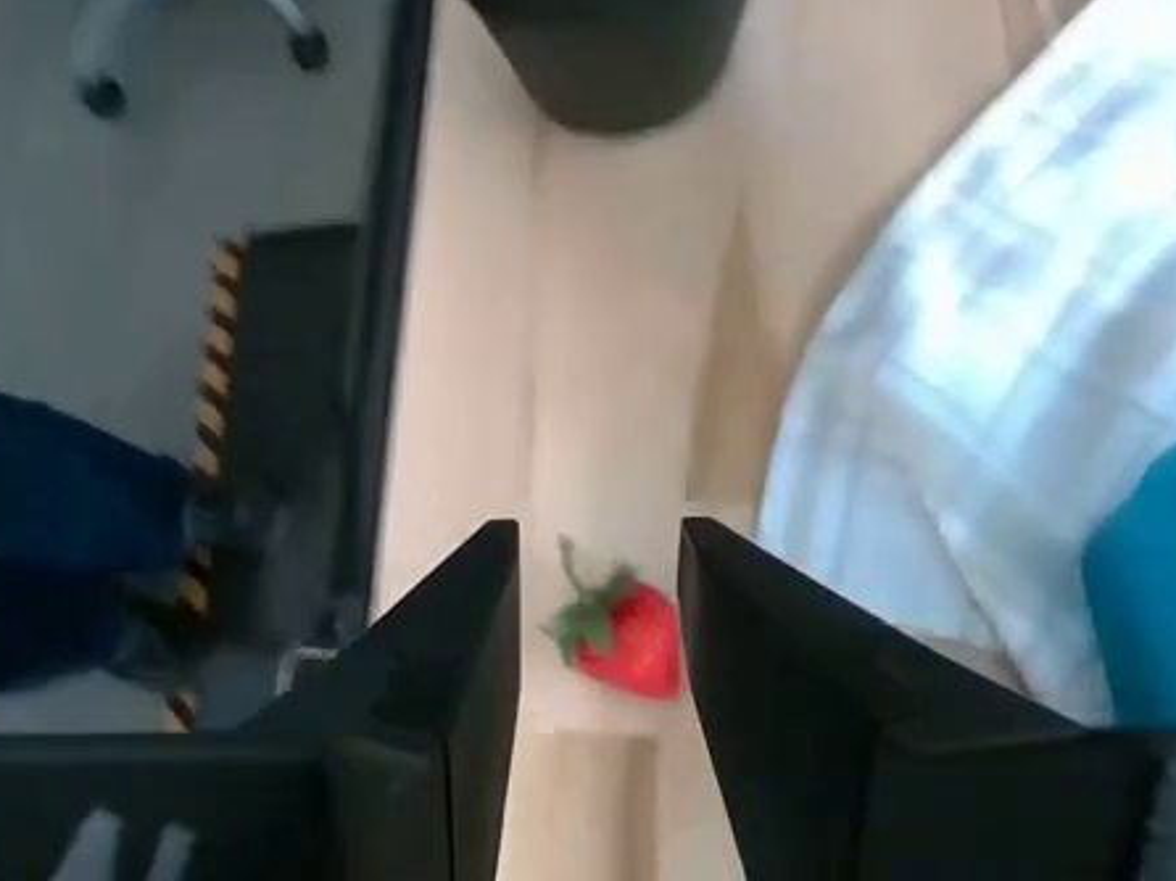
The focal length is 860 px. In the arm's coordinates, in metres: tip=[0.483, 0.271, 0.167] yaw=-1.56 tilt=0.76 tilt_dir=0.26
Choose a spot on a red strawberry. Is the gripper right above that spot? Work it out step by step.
Red strawberry: at (628, 631)
Where the gripper would land: (692, 664)
Offset right in the image ≈ -0.016 m
Offset up in the image ≈ 0.007 m
Image right, in the arm's axes = (cos(yaw), sin(yaw)) = (cos(-1.56), sin(-1.56)) = (0.011, -1.000)
Image up, in the arm's axes = (-sin(yaw), cos(yaw)) = (1.000, 0.011)
Move = offset right * image right + offset up * image up = -0.016 * (0.011, -1.000) + 0.007 * (1.000, 0.011) = (0.007, 0.016) m
Goal = tip + move = (0.483, 0.271) + (0.007, 0.016) = (0.490, 0.287) m
Distance to move = sqrt(0.007^2 + 0.016^2) = 0.017 m
Lined up (within 0.02 m)? 0.017 < 0.02, so yes
